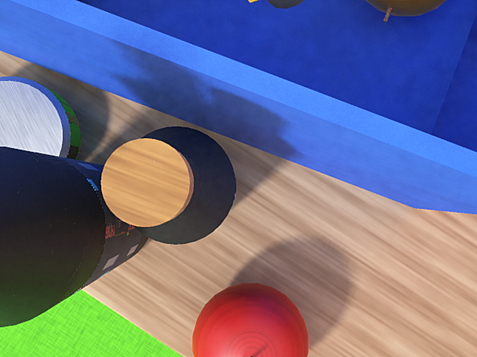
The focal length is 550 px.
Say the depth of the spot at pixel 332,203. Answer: 41.7 cm
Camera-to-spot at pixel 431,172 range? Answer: 22.6 cm
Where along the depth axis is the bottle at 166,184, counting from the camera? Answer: 18.7 cm
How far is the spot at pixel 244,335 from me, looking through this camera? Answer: 34.4 cm
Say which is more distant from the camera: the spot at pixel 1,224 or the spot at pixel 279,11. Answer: the spot at pixel 279,11
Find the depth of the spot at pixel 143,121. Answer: 41.9 cm
